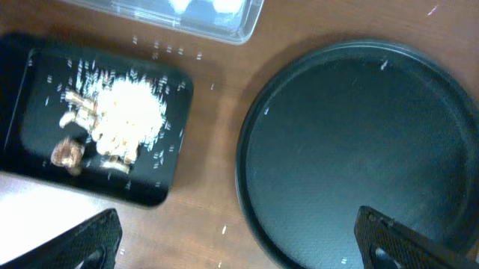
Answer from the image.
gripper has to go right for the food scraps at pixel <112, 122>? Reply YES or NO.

NO

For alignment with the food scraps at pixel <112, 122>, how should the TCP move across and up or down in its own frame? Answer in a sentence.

To center the food scraps at pixel <112, 122> on the tool axis, the gripper moves 18.6cm to the left and 6.7cm down.

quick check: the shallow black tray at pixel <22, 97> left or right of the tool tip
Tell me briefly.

Going by the photo, left.

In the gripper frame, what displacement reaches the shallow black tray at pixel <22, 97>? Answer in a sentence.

Move 32.3cm to the left, 3.4cm down and 27.3cm forward.

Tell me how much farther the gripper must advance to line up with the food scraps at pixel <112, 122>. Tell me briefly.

25.4cm ahead.

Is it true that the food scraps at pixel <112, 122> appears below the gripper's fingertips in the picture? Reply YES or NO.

NO.

